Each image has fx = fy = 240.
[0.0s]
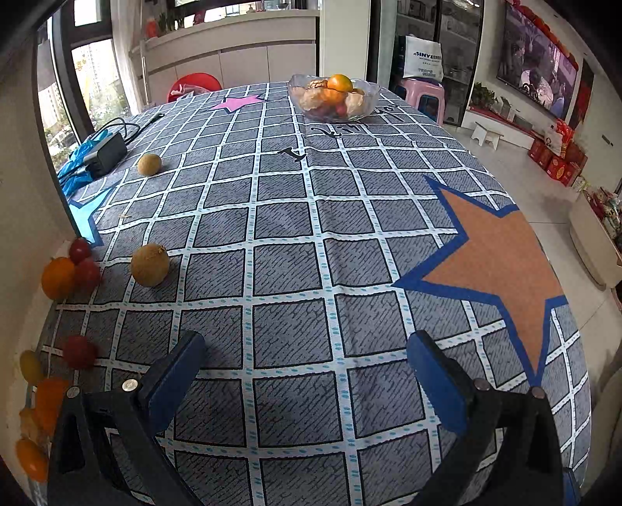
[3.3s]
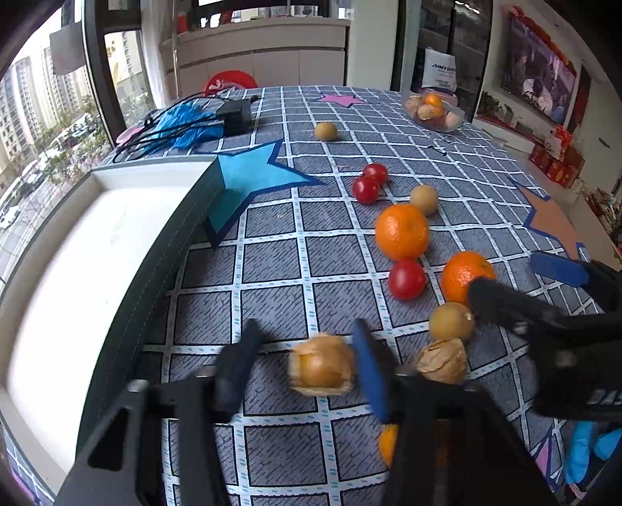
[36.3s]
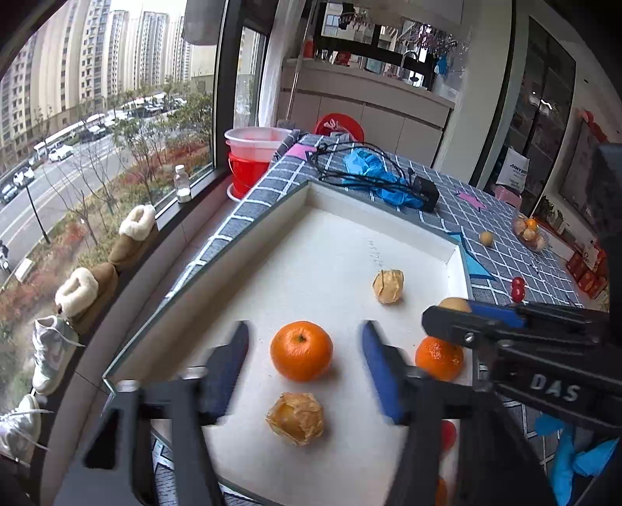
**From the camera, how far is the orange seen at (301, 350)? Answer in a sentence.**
The orange seen at (301, 350) sits 4.9 inches from the camera.

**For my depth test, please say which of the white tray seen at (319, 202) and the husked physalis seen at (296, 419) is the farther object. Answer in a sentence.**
Of the white tray seen at (319, 202) and the husked physalis seen at (296, 419), the more remote from the camera is the white tray.

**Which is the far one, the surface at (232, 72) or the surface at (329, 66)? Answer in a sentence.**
From the camera's viewpoint, the farther of the surface at (232, 72) and the surface at (329, 66) is the surface at (329, 66).

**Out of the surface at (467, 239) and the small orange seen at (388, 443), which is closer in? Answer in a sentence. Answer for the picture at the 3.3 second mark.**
Depth-wise, of the surface at (467, 239) and the small orange seen at (388, 443), the nearer is the small orange seen at (388, 443).

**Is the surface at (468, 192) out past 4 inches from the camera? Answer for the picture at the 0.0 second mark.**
yep

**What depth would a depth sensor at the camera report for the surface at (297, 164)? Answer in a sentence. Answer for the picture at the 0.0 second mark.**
Relative to the camera, the surface at (297, 164) sits at a depth of 7.8 inches.

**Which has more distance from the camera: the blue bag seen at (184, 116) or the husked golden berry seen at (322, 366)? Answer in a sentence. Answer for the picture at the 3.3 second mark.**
Of the two, the husked golden berry seen at (322, 366) and the blue bag seen at (184, 116), the farther is the blue bag.

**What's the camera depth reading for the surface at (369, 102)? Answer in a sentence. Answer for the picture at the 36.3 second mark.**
As far as I can tell, the surface at (369, 102) is 48.0 inches from the camera.

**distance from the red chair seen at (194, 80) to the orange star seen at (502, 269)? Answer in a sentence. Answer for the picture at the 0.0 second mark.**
The vector from the red chair seen at (194, 80) to the orange star seen at (502, 269) has a length of 54.4 inches.

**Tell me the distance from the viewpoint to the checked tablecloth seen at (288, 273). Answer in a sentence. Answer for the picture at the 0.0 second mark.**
The depth of the checked tablecloth seen at (288, 273) is 5.2 inches.

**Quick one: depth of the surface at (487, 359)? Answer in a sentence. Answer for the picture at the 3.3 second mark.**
The camera is separated from the surface at (487, 359) by 4.2 inches.

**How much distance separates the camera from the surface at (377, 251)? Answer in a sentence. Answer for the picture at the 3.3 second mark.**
The distance from the camera to the surface at (377, 251) comes out to 6.2 inches.

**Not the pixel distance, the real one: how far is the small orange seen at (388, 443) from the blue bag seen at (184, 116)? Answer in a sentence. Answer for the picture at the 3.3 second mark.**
The small orange seen at (388, 443) and the blue bag seen at (184, 116) are 16.9 inches apart.

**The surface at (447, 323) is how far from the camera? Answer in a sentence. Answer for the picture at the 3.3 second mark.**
The distance from the camera to the surface at (447, 323) comes out to 4.2 inches.

